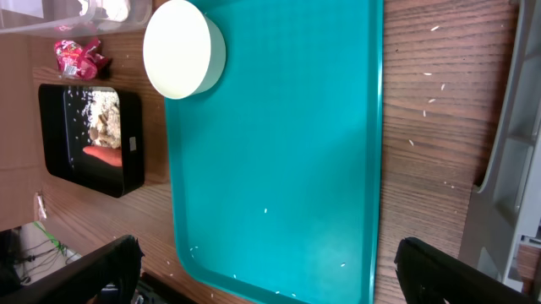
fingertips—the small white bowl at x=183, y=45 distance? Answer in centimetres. 32.2
